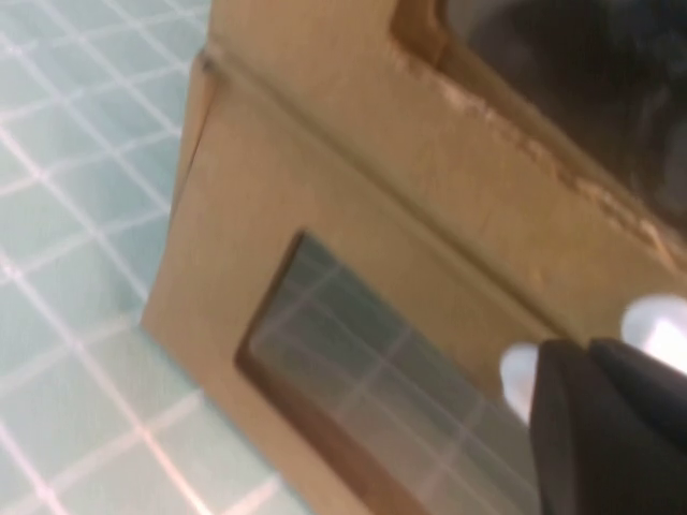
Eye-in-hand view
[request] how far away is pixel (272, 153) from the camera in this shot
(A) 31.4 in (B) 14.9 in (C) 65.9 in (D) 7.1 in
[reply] D
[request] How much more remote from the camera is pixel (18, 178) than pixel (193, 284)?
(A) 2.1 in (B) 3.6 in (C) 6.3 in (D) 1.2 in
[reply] B
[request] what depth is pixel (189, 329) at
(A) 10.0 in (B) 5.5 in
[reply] A
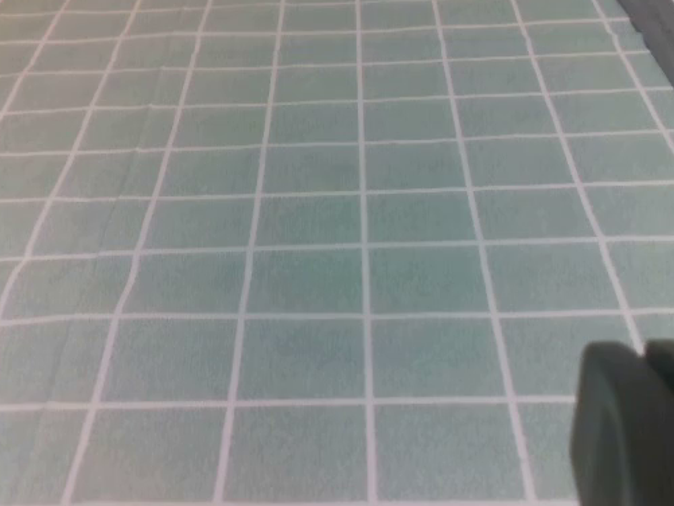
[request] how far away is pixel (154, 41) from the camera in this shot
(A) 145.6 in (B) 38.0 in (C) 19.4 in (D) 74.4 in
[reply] C
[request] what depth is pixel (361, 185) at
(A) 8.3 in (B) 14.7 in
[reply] B
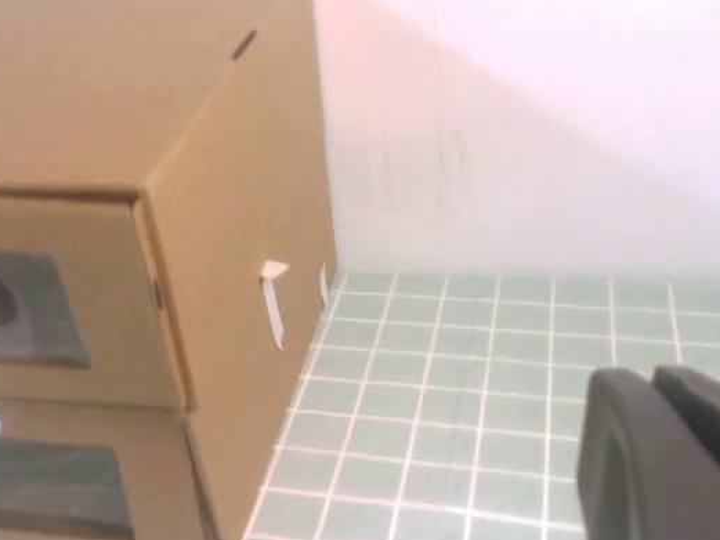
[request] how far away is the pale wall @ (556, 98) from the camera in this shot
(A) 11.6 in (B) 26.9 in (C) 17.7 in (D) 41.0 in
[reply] B
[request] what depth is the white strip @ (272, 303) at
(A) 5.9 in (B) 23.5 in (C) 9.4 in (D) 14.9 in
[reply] B
